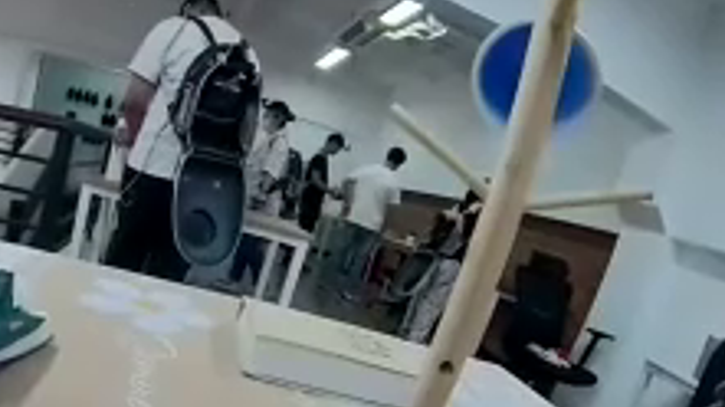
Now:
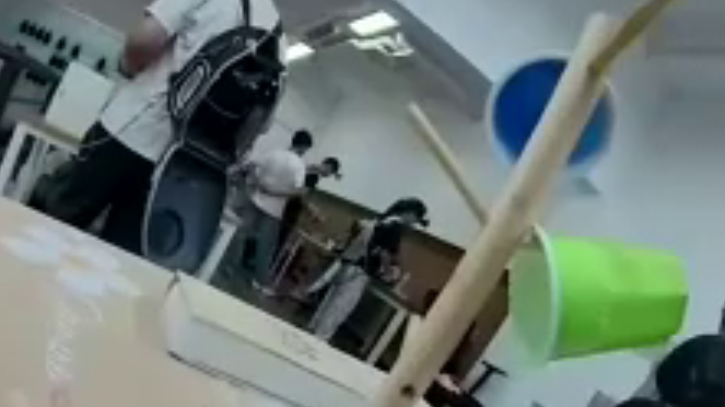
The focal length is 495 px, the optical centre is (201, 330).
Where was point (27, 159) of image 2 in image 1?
[97, 217]
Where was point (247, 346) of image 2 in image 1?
[316, 355]
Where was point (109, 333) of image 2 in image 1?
[185, 364]
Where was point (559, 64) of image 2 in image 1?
[528, 28]
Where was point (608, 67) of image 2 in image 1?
[568, 20]
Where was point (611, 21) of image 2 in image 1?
out of view
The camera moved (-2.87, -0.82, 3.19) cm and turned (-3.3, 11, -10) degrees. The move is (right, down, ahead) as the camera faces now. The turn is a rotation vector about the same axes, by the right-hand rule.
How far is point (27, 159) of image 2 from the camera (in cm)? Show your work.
In image 1: (97, 217)
Lens distortion: too large to triangulate
Depth by eye ≈ 234.5 cm
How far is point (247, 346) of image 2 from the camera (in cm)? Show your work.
In image 1: (316, 355)
Lens distortion: small
With the camera's turn undone = (316, 355) rotated by (3.3, -11, 10) degrees = (216, 337)
Disparity in x = 216 − 247 = -31 px
Pixels from centre = 216 − 201 = 15 px
Depth = (focal length × move right − pixels from centre × move ahead) ÷ disparity = (495 × (-2.87) − 15 × 3.19) ÷ (-31) = (-1420.65 − 47.85) ÷ (-31) = -1468.5 ÷ (-31) = 47.4 cm
